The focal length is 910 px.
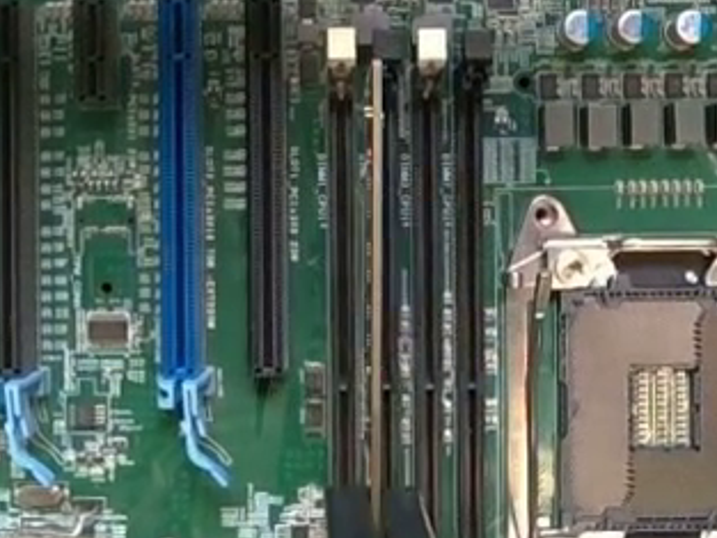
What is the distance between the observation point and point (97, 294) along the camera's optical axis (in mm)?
221

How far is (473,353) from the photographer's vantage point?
0.224 meters

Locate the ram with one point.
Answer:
[374,280]

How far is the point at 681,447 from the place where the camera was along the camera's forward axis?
9.04 inches

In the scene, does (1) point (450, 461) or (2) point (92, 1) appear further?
(1) point (450, 461)

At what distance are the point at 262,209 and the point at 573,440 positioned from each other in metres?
0.095

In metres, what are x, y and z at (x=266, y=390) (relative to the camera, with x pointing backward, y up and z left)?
(-0.225, -0.029, 0.023)

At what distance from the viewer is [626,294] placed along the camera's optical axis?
22.4 centimetres

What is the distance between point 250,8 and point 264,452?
0.108 metres

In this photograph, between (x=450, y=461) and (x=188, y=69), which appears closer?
(x=188, y=69)

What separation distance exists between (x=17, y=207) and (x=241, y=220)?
0.055 m

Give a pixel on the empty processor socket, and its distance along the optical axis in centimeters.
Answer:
(660, 404), 22.9 centimeters

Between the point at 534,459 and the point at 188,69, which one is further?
the point at 534,459

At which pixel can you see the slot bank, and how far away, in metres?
(427, 280), 0.221 metres

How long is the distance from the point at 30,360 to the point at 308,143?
0.086 m

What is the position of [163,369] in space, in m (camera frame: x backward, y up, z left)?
(-0.214, -0.024, 0.046)

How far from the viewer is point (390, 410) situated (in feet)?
0.733

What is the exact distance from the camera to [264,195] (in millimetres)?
213

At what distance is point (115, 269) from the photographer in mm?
220

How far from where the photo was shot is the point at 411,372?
0.225 metres
